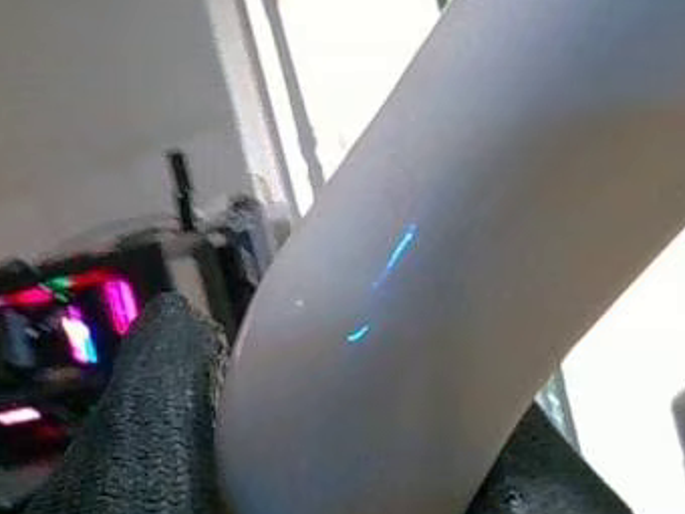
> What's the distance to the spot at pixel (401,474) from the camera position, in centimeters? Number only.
6.3
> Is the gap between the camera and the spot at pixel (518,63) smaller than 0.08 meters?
yep
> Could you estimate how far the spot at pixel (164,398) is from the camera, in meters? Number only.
0.068
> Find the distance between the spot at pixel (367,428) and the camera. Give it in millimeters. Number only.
62
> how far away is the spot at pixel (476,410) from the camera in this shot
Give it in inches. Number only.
2.5
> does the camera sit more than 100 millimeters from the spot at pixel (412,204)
nope
